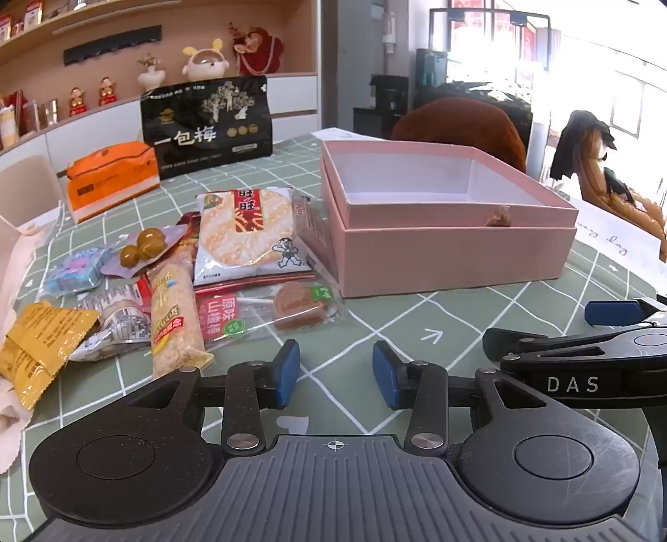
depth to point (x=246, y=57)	1.263 metres
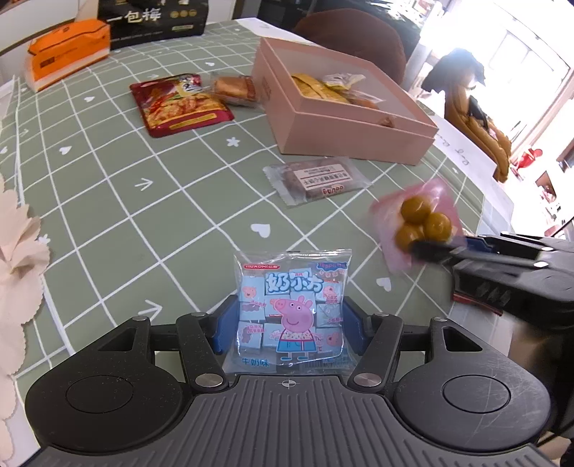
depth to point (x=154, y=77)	0.294 metres
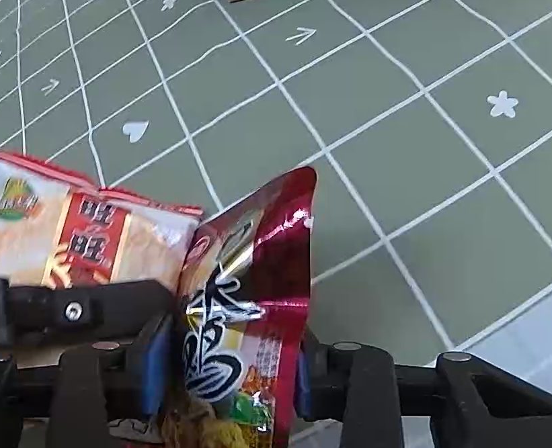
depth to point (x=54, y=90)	0.304 metres
